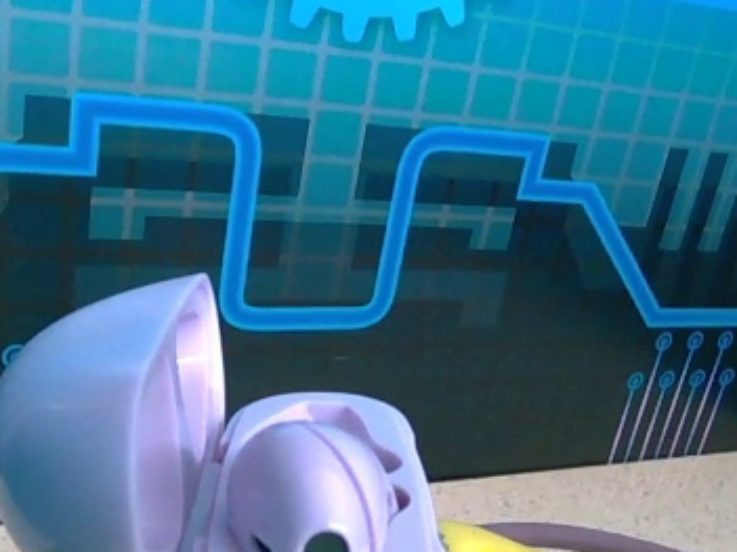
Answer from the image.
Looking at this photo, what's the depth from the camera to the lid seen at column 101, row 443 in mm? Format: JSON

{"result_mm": 60}

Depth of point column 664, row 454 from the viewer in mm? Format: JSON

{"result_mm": 799}

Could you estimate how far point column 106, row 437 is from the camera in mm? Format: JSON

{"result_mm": 60}

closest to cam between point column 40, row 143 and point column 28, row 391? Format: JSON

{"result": "point column 28, row 391"}

